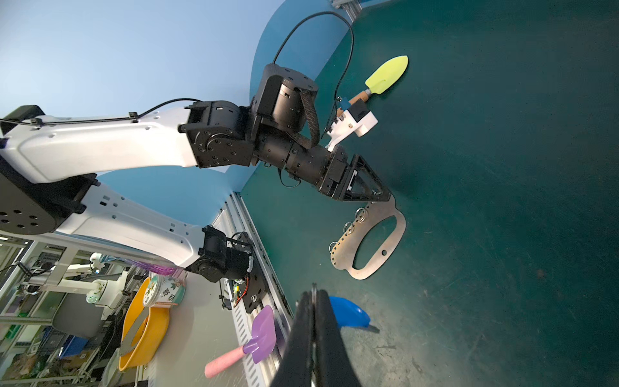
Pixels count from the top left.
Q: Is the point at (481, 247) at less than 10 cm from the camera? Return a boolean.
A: False
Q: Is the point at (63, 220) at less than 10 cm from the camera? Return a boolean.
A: False
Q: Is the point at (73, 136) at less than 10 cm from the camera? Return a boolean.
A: False
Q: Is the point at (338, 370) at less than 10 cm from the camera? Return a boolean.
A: True
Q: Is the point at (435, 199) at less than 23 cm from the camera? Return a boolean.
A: False
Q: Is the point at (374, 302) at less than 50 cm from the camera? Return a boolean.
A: True
